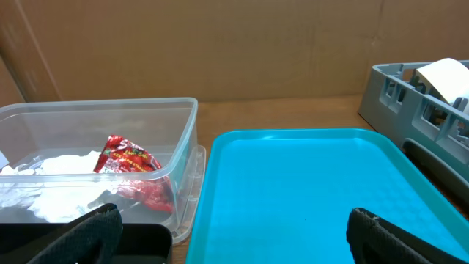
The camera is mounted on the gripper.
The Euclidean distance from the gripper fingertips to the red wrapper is 26.3 cm.
